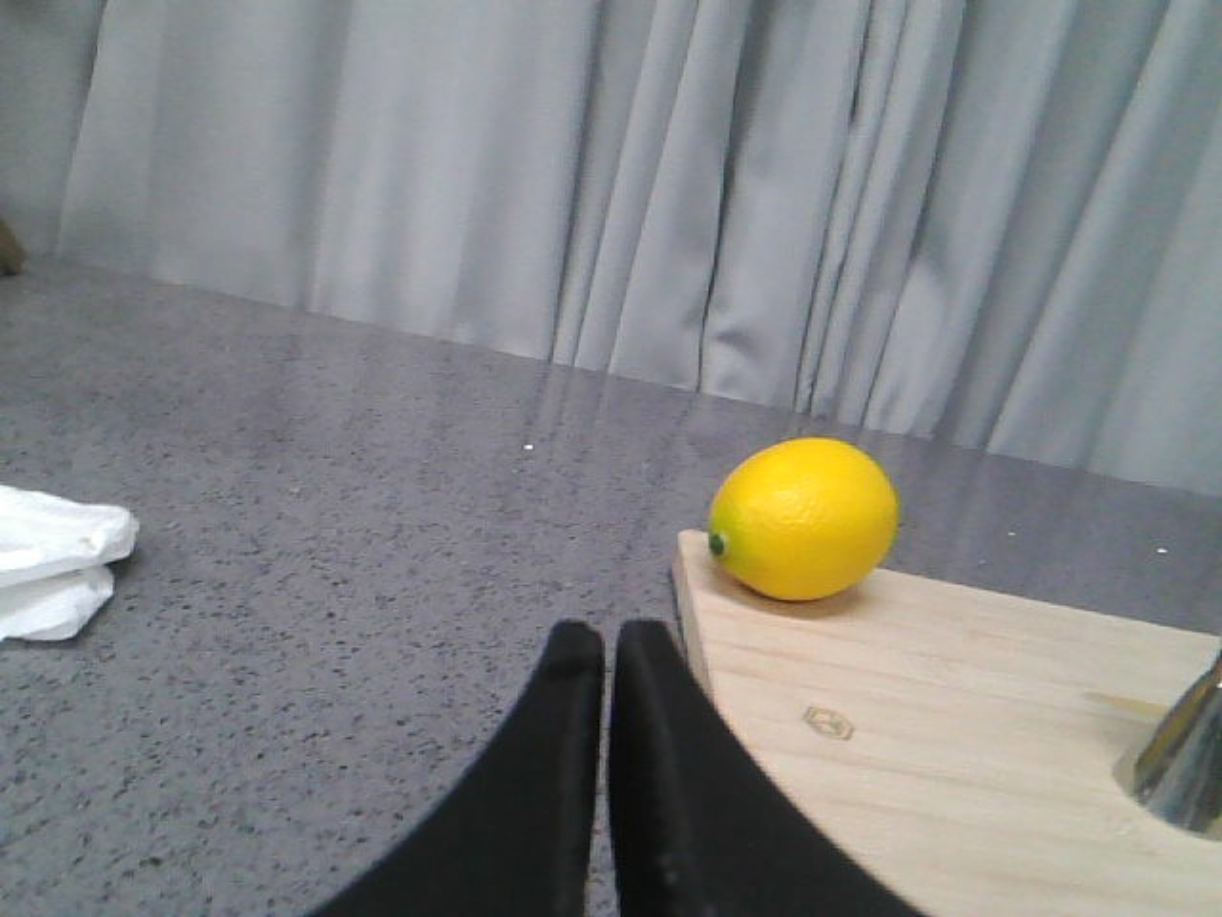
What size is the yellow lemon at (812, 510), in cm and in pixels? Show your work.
Real size ~ 7.7 cm
Edges: (741, 582), (868, 455)
Size in the image = sqrt((868 - 741)**2 + (582 - 455)**2) = 180 px
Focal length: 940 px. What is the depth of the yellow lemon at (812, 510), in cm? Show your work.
Distance from the camera = focal length * real size / size in the image = 940 * 7.7 / 180 = 40.2 cm
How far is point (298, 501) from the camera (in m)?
0.43
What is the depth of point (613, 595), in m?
0.41
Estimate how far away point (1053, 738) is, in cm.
35.0
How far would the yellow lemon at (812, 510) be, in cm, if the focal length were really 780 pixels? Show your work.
Distance from the camera = focal length * real size / size in the image = 780 * 7.7 / 180 = 33.4 cm
